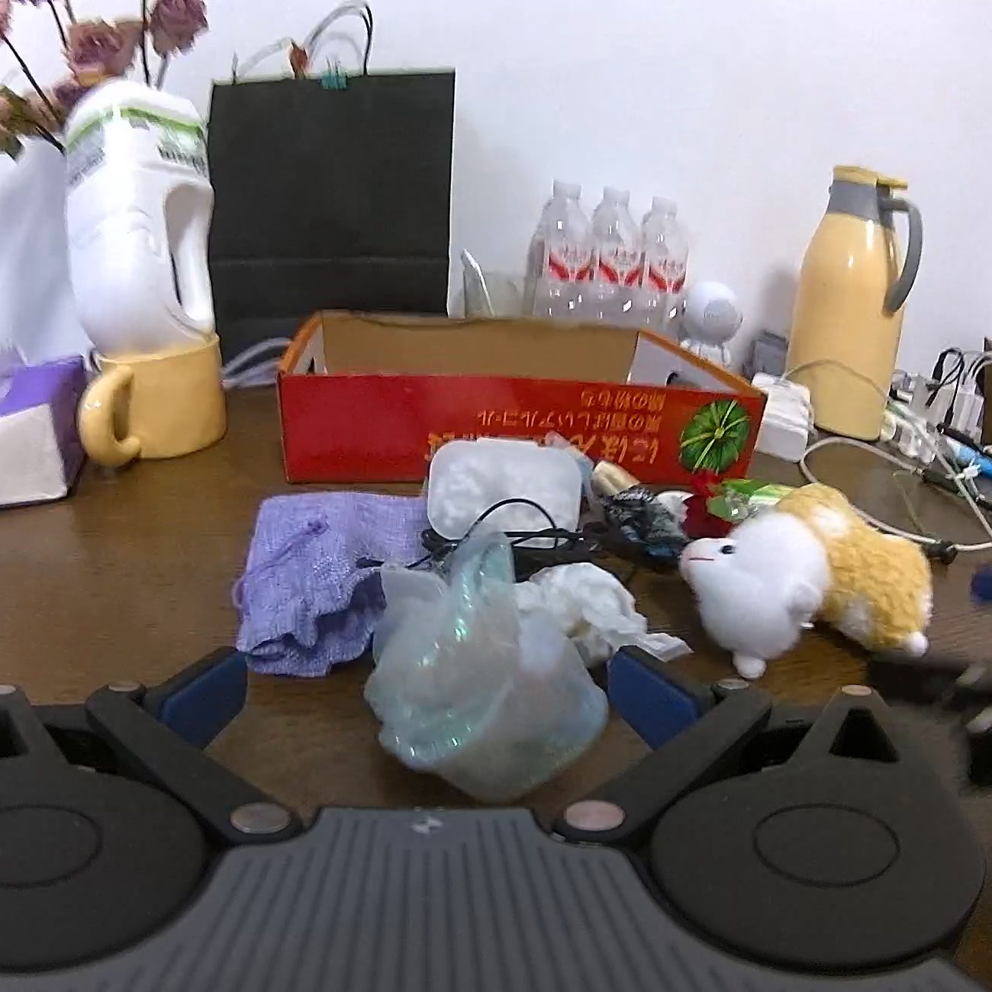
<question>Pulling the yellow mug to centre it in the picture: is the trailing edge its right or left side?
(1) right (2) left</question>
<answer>2</answer>
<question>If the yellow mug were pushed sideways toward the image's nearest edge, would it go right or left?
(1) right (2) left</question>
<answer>2</answer>
